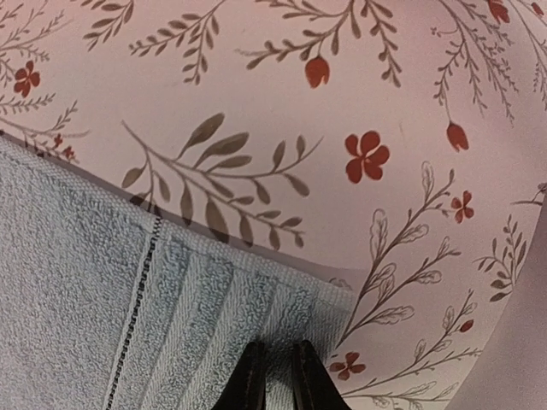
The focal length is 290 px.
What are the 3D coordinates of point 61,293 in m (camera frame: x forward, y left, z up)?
(0.083, 0.078, -0.033)

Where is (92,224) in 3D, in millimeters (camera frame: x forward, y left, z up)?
(83, 60, -7)

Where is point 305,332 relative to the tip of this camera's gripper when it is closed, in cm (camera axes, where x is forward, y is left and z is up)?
(0.0, -0.9, 0.8)

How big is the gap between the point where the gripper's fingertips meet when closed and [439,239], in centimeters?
7.1

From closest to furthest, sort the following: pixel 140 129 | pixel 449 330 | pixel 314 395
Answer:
pixel 314 395 < pixel 140 129 < pixel 449 330

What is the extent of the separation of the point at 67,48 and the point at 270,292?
0.367 feet

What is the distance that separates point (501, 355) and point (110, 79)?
0.711ft

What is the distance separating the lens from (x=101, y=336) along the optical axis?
86 mm

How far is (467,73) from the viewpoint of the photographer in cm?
8.8

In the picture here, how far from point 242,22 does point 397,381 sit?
15.1cm

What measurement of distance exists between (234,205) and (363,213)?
0.04 metres

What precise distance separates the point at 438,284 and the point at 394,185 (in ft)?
0.14

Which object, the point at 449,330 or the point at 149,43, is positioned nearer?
the point at 149,43

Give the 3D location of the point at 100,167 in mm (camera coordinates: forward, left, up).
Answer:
(82, 56, 11)

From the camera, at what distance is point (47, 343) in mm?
84

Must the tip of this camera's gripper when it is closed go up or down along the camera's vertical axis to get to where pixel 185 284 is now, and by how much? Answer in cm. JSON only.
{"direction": "up", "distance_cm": 2.7}

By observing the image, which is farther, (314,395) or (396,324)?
(396,324)

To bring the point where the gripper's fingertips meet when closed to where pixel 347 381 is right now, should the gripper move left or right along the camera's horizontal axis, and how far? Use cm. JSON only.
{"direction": "right", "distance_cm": 2.8}

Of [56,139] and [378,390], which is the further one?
[378,390]

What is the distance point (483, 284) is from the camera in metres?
0.10

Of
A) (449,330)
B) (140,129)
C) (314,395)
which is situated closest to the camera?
(314,395)

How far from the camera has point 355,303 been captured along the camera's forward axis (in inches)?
3.75

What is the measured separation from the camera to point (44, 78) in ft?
0.25

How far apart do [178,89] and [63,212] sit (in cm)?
5.7

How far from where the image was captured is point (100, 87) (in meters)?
0.08

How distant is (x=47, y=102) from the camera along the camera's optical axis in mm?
77

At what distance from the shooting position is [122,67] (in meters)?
0.08
